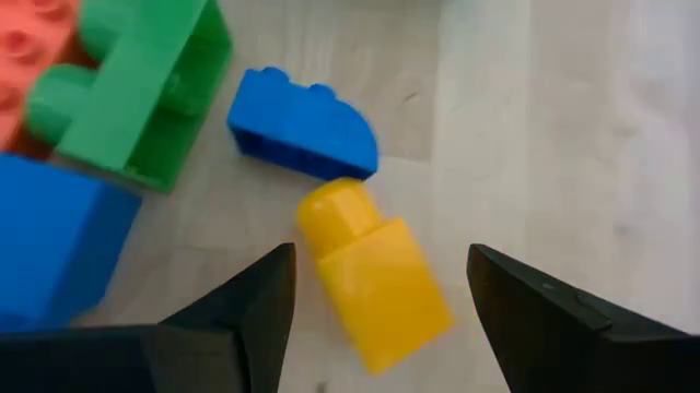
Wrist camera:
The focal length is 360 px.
Moving the orange brick @ (39, 45) only sideways to close the gap with the small blue brick @ (298, 129), does it go left or right?
right
If the orange brick @ (39, 45) had to be moved to sit on the centre marker, should it go left or right?
right
